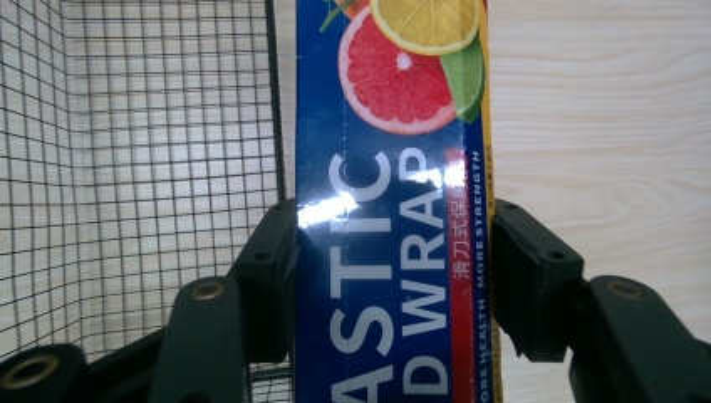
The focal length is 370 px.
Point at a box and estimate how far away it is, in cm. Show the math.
Location: (396, 329)
Edge pixels: (297, 201), (492, 201)
Size in the image = 492 - 297 = 195 px
True size ≈ 4.5 cm
Depth = focal length × true size / size in the image = 370 × 4.5 / 195 = 8.5 cm
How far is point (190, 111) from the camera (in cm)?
26.6
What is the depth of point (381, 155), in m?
0.085
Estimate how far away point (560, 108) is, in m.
0.306
